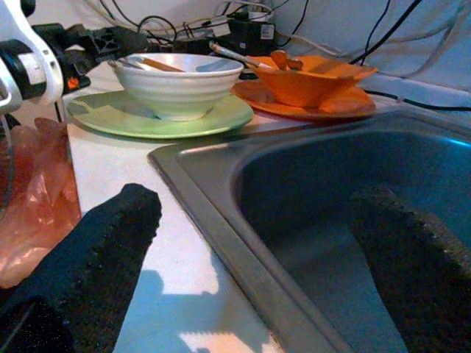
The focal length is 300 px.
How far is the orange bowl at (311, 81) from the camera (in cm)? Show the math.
Actual size ≈ 14.0 cm
Edge pixels: (261, 81), (359, 81)
Apparent size = 359 − 261 = 98 px
Distance = focal length × actual size / apparent size = 300 × 14.0 / 98 = 42.9 cm
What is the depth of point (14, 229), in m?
0.48
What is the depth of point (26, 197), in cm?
48.5
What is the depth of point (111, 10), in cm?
75.8
